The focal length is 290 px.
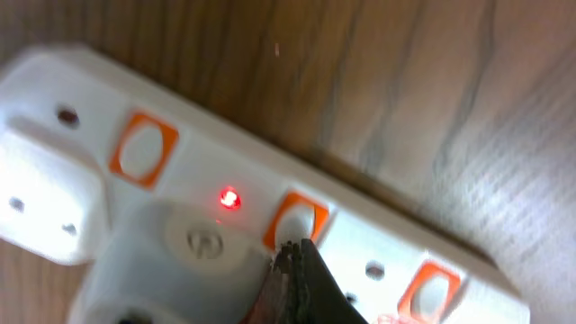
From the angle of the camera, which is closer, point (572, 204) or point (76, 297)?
point (572, 204)

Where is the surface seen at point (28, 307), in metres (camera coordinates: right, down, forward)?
(-0.158, 0.090, 0.179)

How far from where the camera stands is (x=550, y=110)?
93 millimetres

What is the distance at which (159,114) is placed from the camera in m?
0.090

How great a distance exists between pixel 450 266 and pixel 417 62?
72 mm

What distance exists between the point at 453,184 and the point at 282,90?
0.072 meters

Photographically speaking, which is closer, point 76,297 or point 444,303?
point 444,303

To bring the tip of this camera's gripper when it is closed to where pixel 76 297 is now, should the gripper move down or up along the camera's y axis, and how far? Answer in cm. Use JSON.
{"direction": "down", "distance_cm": 4.4}

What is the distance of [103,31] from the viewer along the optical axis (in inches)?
3.95

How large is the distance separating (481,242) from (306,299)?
0.307ft

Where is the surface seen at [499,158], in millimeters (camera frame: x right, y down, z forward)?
(76, -1, 102)

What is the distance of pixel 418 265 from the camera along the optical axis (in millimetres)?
102

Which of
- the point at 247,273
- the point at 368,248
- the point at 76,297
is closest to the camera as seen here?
the point at 247,273

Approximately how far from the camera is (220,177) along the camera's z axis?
94 millimetres

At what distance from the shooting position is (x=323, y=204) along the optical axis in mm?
98

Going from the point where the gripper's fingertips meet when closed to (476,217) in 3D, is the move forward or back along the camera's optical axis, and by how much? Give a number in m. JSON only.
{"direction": "forward", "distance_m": 0.018}

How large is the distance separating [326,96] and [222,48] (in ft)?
0.127

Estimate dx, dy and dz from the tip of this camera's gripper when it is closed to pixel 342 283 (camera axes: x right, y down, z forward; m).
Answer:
(0.020, 0.009, 0.008)

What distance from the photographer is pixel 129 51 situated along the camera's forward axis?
0.335 ft

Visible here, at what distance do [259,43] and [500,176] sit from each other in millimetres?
98

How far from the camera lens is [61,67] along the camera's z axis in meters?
0.087

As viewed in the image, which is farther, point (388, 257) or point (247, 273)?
point (388, 257)

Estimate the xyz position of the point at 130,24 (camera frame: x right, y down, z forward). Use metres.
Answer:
(-0.052, -0.046, 0.098)

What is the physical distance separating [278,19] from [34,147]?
86 mm

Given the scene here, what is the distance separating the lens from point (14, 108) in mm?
89

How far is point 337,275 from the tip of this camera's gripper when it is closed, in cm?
2.1

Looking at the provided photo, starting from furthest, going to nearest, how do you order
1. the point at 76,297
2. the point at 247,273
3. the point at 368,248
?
the point at 76,297
the point at 368,248
the point at 247,273
